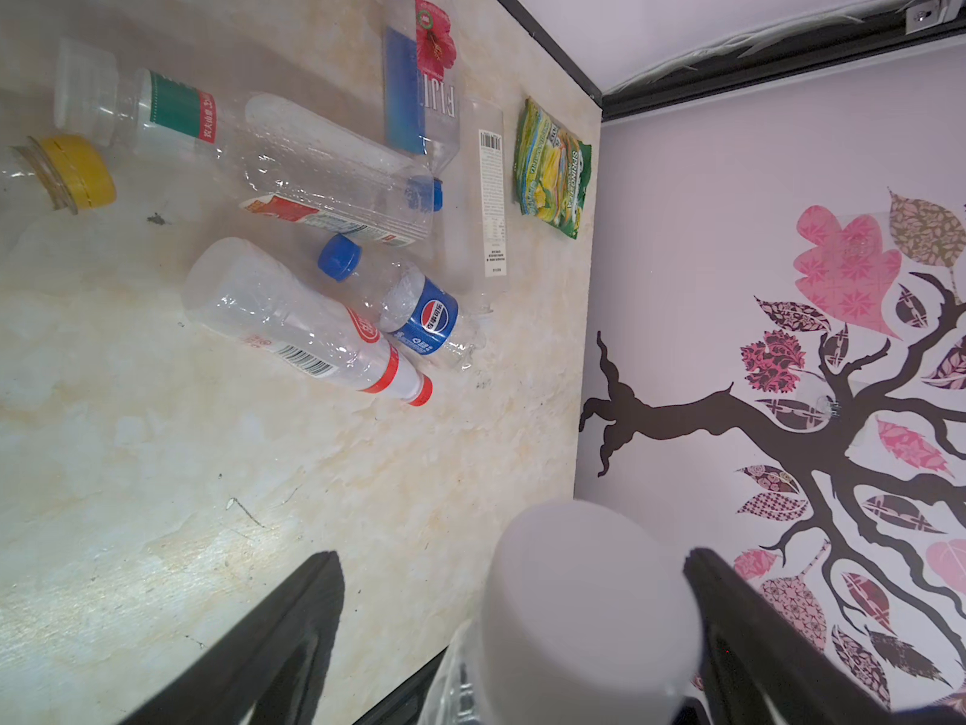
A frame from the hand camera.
Q: If a tool sits on the right side of the blue-labelled bottle located at 419,306 in the camera's view and pushes it sideways, will the blue-labelled bottle located at 419,306 move away from the gripper?
A) yes B) no
A: A
Q: Measuring the gap starting at the gripper and ending at the blue-labelled bottle located at 419,306, which direction would the ruler point, from the camera's view, right or left?
A) left B) right
A: A
Q: If the red-capped bottle located at 299,333 were knocked straight sideways toward the farther of the photo's left and right edges, which edge would it head for, right or left?
A) right B) left
A: A
Q: In an image editor, if I drag the gripper horizontally until it overlaps the red-capped bottle located at 299,333, which direction, left or right, do I drag?
A) right B) left
A: B
